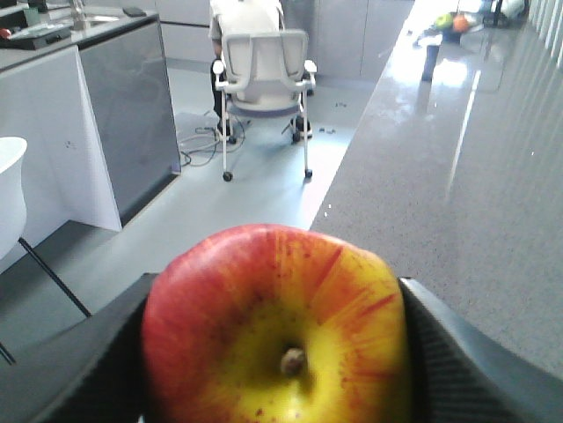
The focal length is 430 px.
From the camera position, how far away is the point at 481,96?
1495mm

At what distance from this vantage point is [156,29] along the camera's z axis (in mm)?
2196

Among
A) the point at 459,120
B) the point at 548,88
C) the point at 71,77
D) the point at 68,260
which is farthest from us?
the point at 68,260

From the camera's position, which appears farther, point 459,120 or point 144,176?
point 144,176

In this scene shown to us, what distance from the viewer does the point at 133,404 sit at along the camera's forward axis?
3.72 inches

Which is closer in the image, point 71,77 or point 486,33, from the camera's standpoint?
point 71,77

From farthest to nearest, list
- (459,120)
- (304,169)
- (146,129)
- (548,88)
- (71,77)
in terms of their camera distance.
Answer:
(304,169) > (146,129) > (71,77) > (548,88) > (459,120)

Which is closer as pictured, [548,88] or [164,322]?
[164,322]

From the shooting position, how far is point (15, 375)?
7.3 cm

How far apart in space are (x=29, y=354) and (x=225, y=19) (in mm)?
2648

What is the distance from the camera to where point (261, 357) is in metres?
0.098

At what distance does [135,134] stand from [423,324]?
228.2cm

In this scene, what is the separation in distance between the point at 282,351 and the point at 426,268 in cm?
73.2

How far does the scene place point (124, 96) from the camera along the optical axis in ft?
6.784

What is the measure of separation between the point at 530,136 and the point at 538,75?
60.8 cm

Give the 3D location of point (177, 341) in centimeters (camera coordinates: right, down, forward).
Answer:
(-2.2, 3.1, 9.4)

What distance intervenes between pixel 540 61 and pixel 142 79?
71.11 inches

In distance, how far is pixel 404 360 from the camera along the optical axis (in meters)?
0.097

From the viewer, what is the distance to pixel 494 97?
1486 mm

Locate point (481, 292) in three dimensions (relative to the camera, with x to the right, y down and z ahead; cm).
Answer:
(33.5, 15.7, 72.8)

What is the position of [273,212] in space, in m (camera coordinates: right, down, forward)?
(-0.037, 0.083, 2.379)

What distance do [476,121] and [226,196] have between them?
1514 mm

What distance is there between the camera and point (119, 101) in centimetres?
204.3
